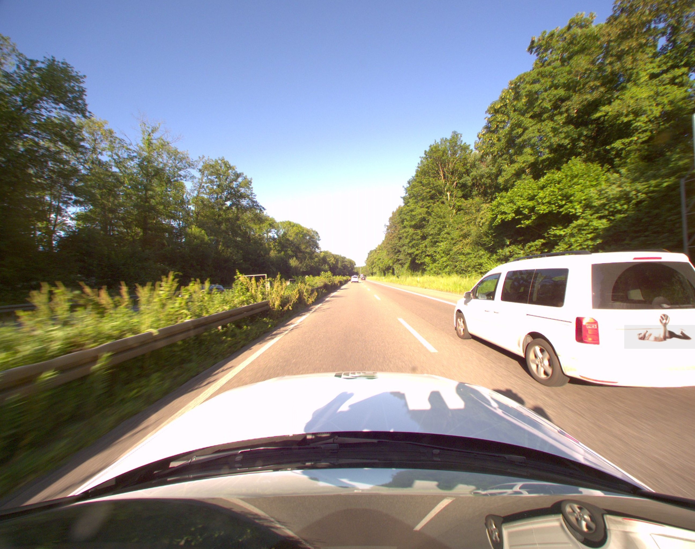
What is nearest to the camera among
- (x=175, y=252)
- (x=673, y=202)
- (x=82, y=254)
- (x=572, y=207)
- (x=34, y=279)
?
(x=673, y=202)

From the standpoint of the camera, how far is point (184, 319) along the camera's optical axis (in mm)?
5005

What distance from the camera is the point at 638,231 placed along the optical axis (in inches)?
449

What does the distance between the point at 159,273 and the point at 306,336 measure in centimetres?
2621

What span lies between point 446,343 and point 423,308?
22.9 ft

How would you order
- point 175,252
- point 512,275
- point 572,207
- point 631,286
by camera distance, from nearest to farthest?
point 631,286 → point 512,275 → point 572,207 → point 175,252

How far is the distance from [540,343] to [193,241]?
35.1 m

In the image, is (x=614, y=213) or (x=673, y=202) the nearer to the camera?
(x=673, y=202)

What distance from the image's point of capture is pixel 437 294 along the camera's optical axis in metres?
22.2

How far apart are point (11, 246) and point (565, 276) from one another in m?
25.6

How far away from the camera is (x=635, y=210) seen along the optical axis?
11.4 metres

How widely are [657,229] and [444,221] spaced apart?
23747mm

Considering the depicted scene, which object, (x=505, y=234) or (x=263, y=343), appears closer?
(x=263, y=343)

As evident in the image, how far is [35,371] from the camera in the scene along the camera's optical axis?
8.03 feet

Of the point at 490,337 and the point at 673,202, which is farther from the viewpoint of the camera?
the point at 673,202

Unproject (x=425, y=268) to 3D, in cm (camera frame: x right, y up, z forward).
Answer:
(1195, 77, 4273)

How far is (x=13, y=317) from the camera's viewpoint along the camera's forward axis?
1293 cm

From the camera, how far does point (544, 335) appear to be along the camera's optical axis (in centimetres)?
352

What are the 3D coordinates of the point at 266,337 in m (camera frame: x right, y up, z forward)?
(-2.26, -1.67, 6.83)

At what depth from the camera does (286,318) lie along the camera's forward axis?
9.64 meters

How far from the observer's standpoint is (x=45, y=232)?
1927 cm

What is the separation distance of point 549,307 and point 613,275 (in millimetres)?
831

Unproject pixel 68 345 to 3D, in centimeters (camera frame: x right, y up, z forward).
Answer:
(-366, -92, 335)
